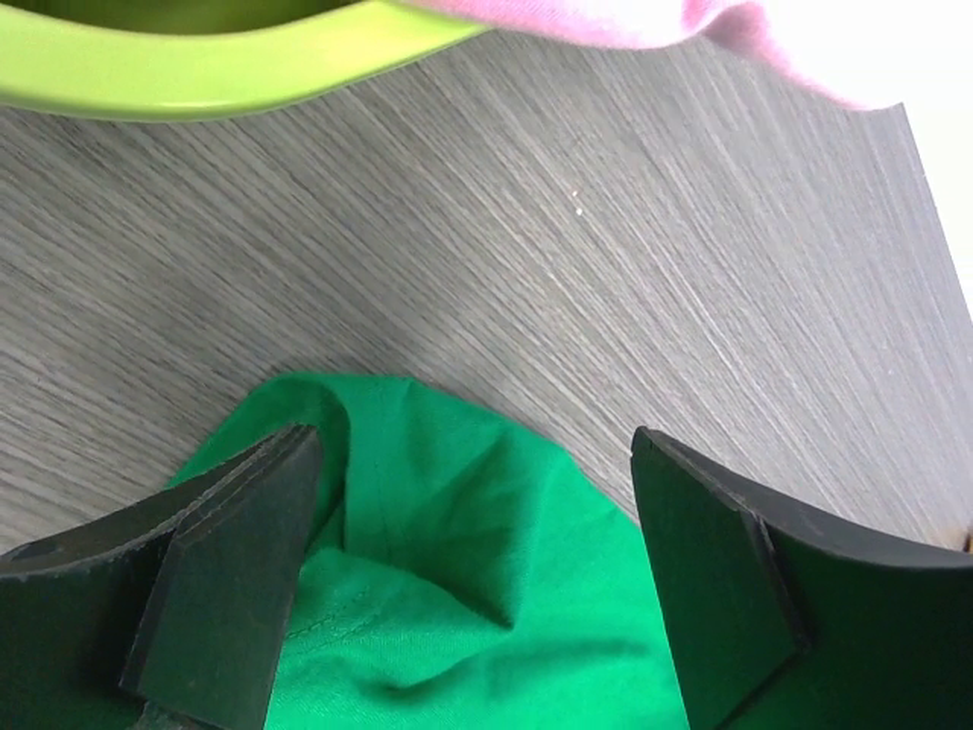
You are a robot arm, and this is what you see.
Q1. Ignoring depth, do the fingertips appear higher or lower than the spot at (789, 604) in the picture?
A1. higher

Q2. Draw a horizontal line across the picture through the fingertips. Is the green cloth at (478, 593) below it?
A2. yes

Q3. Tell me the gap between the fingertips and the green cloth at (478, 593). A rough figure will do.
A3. 0.07 metres

